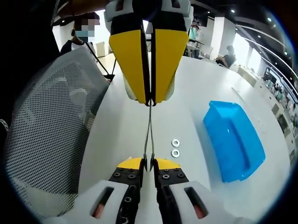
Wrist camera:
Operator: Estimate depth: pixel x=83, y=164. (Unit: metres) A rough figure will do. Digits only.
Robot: 0.12
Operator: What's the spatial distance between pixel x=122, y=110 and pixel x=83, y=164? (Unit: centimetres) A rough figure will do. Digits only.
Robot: 14
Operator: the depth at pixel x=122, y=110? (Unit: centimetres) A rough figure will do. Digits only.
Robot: 22
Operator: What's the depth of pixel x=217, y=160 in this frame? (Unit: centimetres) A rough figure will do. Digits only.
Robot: 14
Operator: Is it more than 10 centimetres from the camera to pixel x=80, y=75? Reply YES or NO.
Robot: YES
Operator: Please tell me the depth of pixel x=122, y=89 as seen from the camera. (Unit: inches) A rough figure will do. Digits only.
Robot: 11
